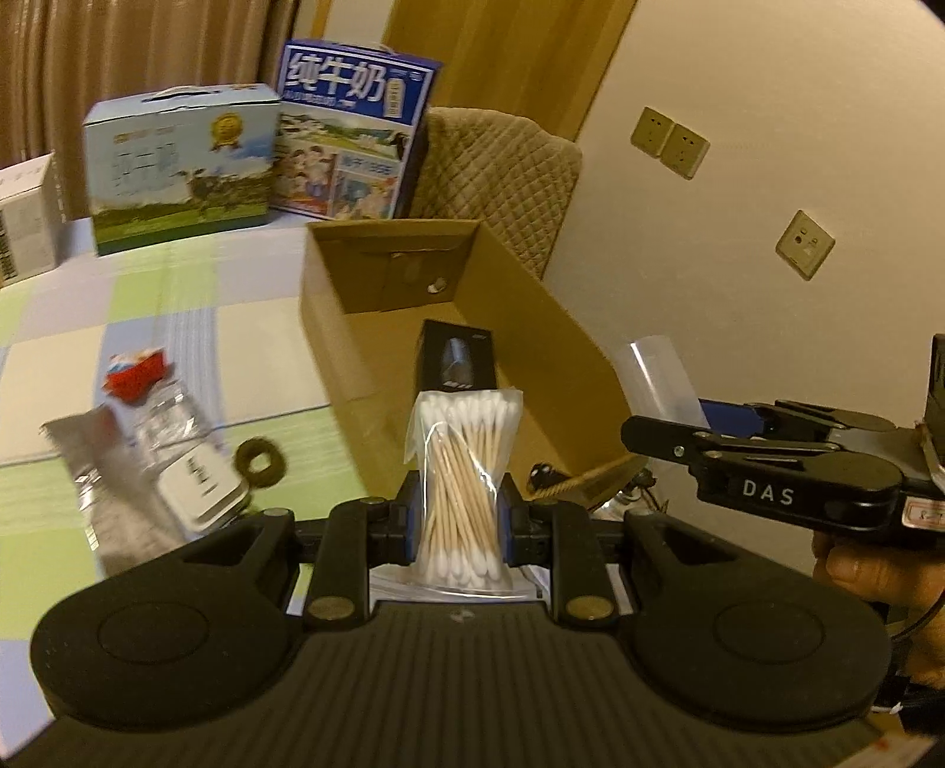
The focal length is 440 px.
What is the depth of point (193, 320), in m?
0.44
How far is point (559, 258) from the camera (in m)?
1.01
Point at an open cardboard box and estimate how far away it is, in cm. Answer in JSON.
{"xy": [331, 308], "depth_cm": 34.4}
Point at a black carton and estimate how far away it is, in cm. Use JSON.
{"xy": [455, 354], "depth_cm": 45.4}
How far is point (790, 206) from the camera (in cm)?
54.3
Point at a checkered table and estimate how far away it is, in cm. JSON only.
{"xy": [176, 308], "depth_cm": 44.0}
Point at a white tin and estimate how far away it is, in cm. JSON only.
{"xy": [200, 479], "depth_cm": 29.6}
